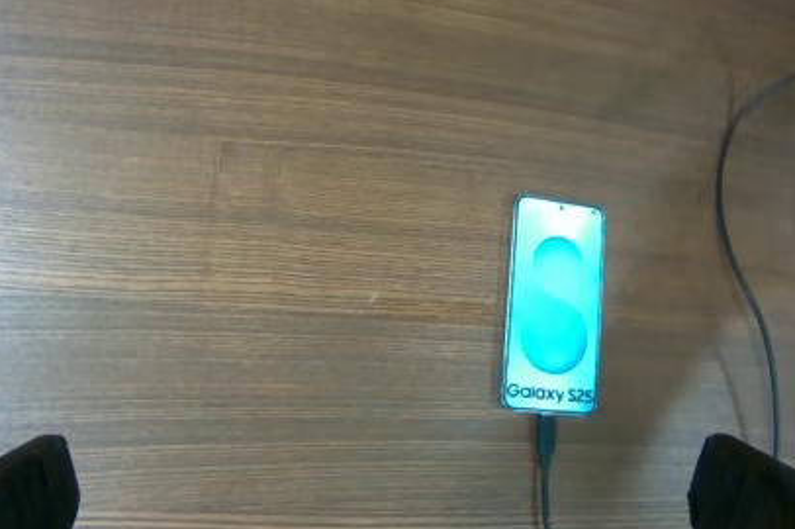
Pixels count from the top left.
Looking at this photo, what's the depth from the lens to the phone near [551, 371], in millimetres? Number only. 429
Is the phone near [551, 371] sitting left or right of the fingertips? right
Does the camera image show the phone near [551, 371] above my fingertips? yes
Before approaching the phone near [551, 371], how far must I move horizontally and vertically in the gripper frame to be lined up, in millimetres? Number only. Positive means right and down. [109, 193]
